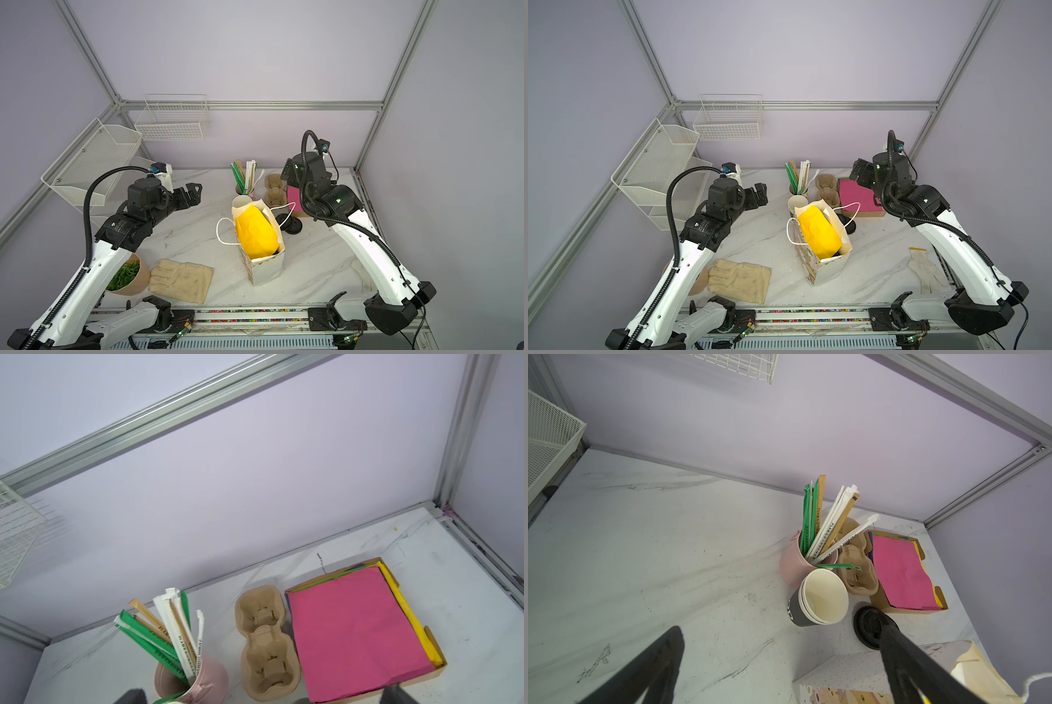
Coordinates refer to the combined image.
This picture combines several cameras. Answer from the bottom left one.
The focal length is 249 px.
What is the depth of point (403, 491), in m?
0.60
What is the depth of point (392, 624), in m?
0.43
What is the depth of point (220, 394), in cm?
37.5
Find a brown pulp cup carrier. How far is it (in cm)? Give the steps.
Location: (267, 646)
Endpoints: (259, 586), (275, 698)
Size in the image = √((275 - 259)² + (698 - 586)²) = 113 px
Physical size ≈ 21.1 cm
Depth = focal length × physical size / size in the image = 249 × 21.1 / 113 = 46.5 cm
